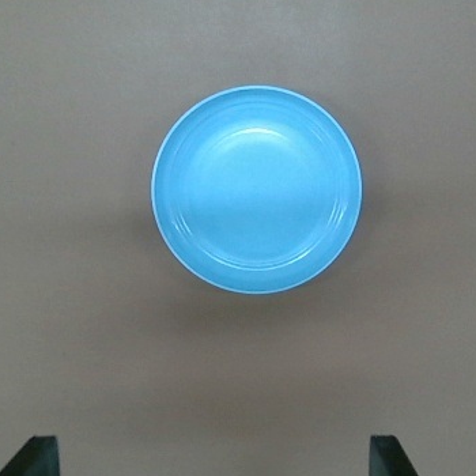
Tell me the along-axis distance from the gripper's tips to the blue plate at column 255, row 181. 35.5 cm
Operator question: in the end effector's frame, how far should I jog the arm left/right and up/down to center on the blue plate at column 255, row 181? right by 1.5 cm; up by 9.6 cm
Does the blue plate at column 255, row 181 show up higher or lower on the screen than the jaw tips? higher
